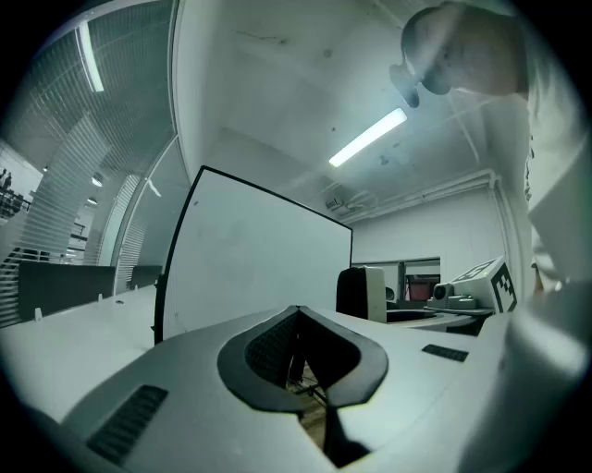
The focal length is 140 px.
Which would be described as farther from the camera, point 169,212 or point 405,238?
point 405,238

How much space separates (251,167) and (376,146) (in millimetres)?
2270

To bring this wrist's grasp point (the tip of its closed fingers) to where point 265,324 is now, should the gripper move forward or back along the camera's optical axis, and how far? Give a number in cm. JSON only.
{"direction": "back", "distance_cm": 2.9}

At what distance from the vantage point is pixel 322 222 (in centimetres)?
99.9

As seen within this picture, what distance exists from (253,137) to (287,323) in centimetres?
328.6

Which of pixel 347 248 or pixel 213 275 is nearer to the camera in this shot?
pixel 213 275

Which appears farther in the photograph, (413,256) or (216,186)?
(413,256)

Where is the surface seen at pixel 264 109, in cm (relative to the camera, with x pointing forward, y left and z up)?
(185.0, 54.3, 216.7)

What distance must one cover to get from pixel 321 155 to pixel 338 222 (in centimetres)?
230.6

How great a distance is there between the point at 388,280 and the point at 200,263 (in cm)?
313.0

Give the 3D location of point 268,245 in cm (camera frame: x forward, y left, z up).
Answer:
(75.5, 15.0, -4.7)

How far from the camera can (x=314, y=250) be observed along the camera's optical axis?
0.92 meters

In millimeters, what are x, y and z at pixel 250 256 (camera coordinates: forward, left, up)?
(691, 235, -101)

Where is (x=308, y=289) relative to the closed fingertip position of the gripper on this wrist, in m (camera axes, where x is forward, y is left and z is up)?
(0.737, -0.070, -0.281)

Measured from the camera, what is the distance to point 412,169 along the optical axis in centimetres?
187.2

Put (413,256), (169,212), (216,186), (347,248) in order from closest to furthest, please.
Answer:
1. (216,186)
2. (347,248)
3. (169,212)
4. (413,256)

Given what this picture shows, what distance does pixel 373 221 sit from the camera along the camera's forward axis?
3062 mm

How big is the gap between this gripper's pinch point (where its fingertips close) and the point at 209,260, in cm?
62.7

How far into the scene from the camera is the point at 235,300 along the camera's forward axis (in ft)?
2.01

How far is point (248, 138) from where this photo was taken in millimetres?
2547

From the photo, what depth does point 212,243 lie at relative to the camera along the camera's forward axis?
600 millimetres

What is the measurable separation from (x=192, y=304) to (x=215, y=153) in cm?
269.6

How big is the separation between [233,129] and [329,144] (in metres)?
1.95

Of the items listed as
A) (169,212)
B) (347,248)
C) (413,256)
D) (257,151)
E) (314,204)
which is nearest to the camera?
(347,248)

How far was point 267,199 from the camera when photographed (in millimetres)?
792

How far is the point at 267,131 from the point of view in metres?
2.31

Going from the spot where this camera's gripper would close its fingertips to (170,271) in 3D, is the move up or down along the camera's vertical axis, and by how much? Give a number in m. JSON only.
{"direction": "down", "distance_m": 0.097}
